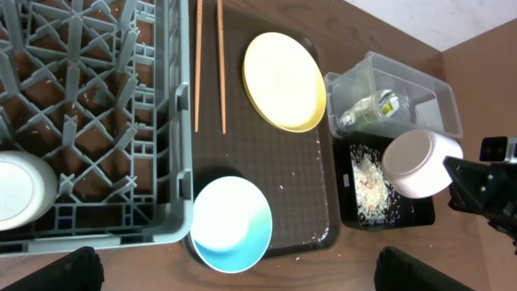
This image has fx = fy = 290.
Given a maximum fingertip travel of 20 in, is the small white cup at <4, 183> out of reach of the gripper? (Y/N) N
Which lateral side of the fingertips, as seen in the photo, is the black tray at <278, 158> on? right
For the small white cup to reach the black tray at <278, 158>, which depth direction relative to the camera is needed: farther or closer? farther
